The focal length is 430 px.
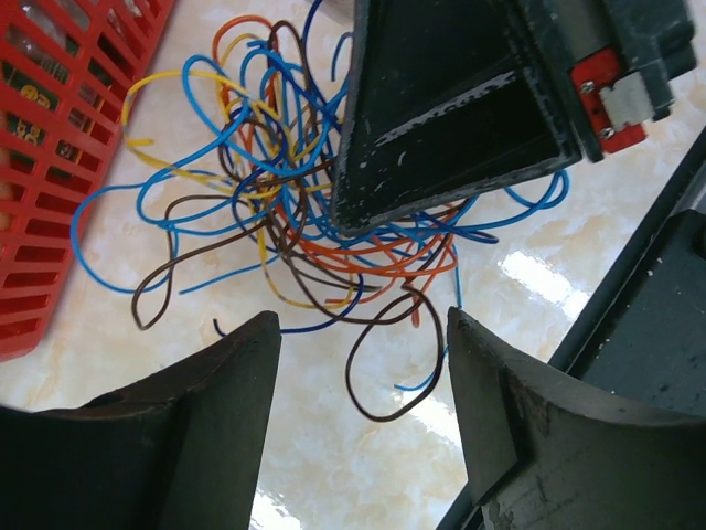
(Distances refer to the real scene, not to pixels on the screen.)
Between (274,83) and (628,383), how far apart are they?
0.290 metres

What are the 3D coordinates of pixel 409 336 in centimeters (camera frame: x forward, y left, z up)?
(26.6, -3.1, -4.3)

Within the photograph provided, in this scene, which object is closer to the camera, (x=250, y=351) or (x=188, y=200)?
(x=250, y=351)

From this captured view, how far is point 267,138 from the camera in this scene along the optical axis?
0.898ft

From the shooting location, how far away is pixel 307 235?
0.272 m

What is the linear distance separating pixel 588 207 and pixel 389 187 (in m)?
0.194

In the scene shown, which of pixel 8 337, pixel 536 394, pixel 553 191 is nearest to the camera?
pixel 536 394

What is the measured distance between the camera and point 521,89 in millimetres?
103

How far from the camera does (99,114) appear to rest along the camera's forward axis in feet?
0.792

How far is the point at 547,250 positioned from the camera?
0.883ft

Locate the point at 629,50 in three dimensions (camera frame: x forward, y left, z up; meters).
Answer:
(0.075, -0.048, 0.038)

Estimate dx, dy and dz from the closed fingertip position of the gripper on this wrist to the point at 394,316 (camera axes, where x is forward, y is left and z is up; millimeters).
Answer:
(118, -21, -12)

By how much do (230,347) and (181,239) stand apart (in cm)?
19.1

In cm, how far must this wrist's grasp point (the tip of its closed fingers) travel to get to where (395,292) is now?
12.1

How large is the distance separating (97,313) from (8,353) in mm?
49

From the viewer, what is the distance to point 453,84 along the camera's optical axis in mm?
109

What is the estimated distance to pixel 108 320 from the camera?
270mm

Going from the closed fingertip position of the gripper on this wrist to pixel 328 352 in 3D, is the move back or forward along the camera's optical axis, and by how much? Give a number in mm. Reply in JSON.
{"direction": "forward", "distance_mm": 116}

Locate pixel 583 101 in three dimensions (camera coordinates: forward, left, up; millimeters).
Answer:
(84, -44, 32)

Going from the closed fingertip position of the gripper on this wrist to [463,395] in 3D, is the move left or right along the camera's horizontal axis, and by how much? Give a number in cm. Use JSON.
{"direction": "right", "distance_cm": 2.9}

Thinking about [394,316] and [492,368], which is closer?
[492,368]

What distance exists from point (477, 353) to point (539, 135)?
57 millimetres

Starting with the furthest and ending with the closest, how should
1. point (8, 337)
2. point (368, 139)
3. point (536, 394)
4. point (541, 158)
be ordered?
point (8, 337)
point (368, 139)
point (541, 158)
point (536, 394)

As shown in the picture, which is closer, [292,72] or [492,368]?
[492,368]

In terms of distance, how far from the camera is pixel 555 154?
0.100 metres

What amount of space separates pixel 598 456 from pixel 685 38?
72mm

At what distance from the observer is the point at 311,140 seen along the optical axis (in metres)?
0.275
